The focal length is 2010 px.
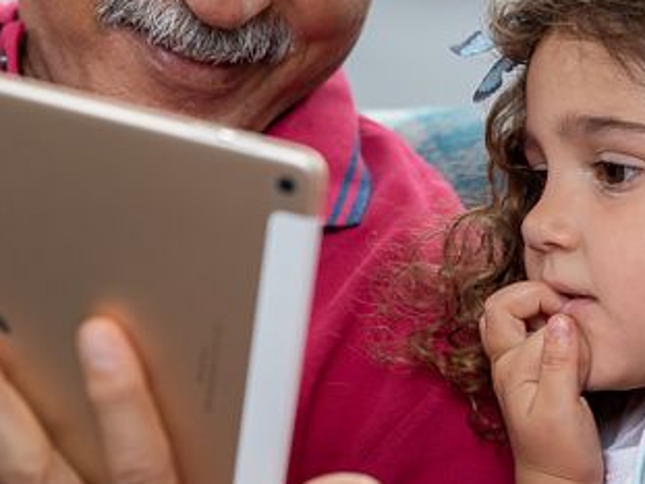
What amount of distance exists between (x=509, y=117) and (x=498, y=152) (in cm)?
3

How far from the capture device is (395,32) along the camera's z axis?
2312mm

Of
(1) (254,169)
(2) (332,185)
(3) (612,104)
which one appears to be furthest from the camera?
(2) (332,185)

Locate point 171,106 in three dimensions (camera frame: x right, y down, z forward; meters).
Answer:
(-0.11, -0.10, 1.50)

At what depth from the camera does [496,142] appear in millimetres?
1381

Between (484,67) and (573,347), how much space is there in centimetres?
103

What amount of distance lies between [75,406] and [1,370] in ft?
0.13

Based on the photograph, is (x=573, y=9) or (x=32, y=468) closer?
(x=32, y=468)

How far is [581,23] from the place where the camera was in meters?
1.27

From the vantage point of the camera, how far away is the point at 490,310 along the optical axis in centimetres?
128

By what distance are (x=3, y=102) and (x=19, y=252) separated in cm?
7

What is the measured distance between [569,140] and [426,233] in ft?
0.77

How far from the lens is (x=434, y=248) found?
1.45m

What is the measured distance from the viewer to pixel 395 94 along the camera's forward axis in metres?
2.33

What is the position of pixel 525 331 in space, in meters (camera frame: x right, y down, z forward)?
(0.13, 0.06, 1.27)

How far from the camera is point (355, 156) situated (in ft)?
4.93

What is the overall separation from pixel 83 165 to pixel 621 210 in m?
0.40

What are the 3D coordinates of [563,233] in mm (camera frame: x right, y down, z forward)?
(147, -5, 1224)

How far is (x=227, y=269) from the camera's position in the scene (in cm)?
92

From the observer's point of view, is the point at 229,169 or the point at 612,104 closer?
the point at 229,169

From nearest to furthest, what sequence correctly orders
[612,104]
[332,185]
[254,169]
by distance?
[254,169]
[612,104]
[332,185]

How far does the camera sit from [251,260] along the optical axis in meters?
0.91

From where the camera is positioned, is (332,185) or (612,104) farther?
(332,185)
